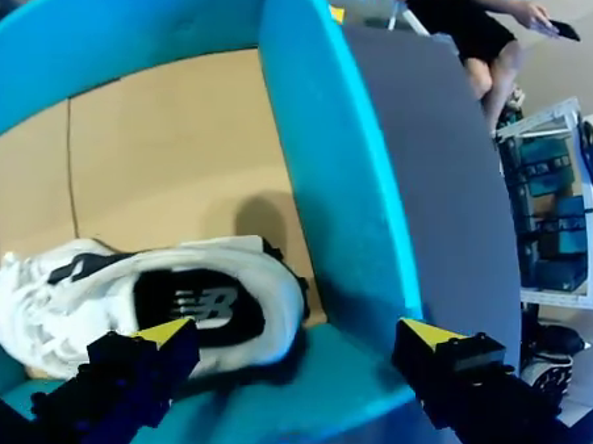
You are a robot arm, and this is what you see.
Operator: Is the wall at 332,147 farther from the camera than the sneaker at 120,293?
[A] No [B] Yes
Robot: B
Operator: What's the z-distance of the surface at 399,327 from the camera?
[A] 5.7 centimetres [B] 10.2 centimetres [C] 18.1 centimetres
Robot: B
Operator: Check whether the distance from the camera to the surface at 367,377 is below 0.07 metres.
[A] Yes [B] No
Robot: B
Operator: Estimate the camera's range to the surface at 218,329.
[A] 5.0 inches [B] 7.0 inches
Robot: B
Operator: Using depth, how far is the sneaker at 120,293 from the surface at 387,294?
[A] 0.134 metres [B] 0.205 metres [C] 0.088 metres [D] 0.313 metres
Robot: A
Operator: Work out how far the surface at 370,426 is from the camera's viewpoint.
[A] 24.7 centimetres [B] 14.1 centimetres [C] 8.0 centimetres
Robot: A
